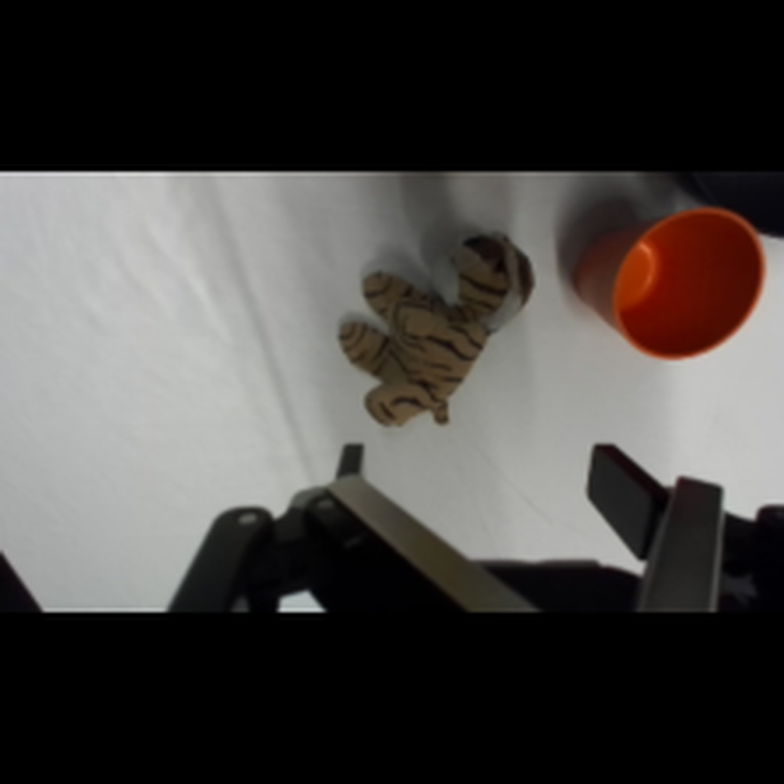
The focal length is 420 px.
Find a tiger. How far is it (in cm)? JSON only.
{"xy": [432, 348], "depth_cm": 25.5}
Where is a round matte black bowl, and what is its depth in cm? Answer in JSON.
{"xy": [757, 197], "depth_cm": 27.6}
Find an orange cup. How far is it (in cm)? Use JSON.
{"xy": [680, 288], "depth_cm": 27.7}
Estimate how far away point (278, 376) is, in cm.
33.1
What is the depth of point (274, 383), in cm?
33.3
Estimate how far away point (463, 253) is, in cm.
25.2
